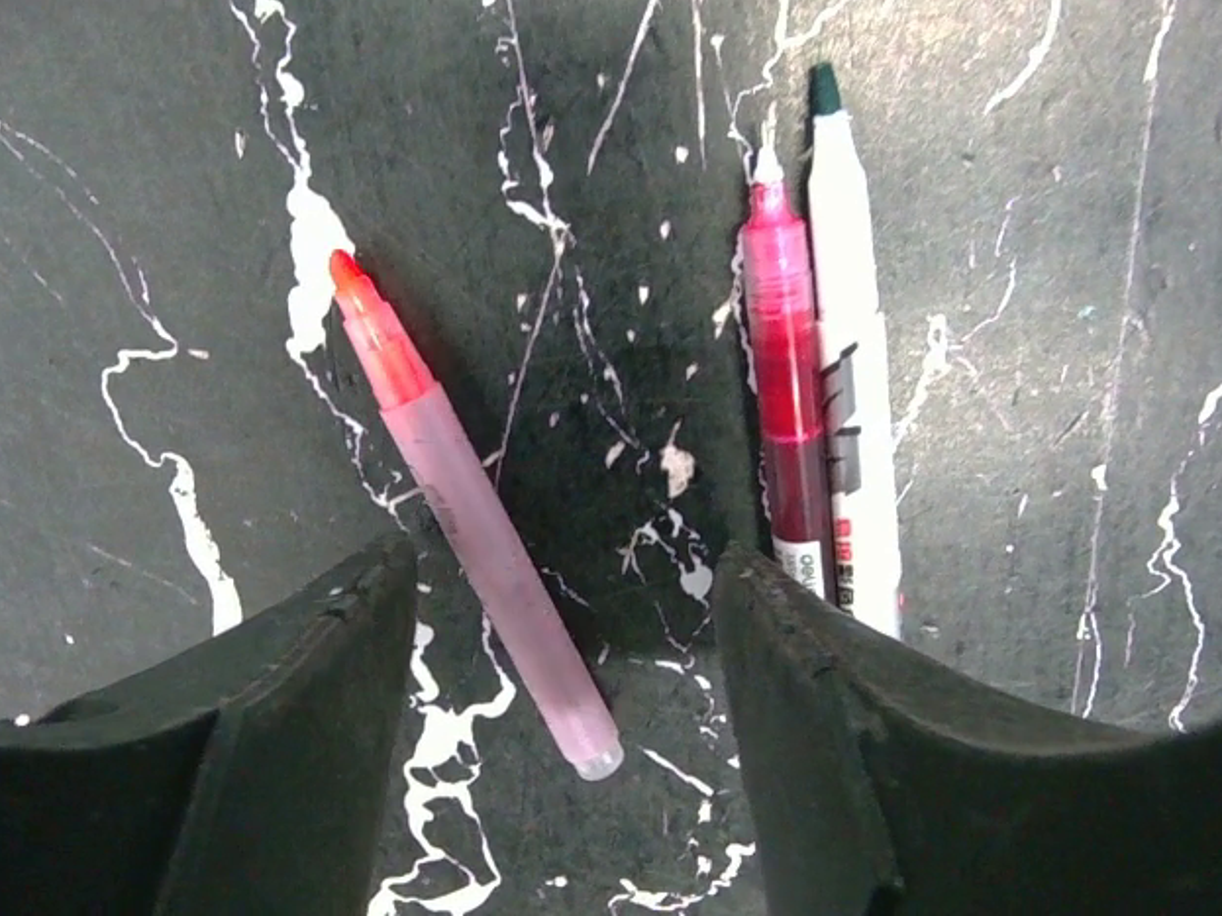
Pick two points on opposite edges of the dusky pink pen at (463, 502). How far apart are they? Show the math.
Actual size ≈ 10.8 cm
Edges: (335, 254), (605, 777)
Size in the image = √((605 - 335)² + (777 - 254)²) = 589 px
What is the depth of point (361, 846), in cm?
11.1
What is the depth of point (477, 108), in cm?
12.7
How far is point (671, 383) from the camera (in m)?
0.140
